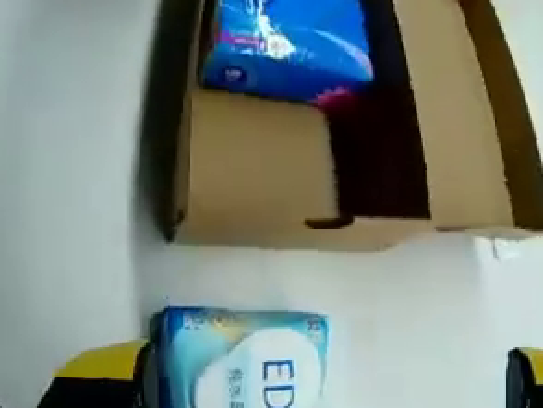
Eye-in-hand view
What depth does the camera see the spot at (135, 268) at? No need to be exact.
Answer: 138 mm.
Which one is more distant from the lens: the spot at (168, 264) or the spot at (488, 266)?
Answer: The spot at (488, 266).
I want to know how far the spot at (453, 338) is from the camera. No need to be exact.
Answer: 175 mm.
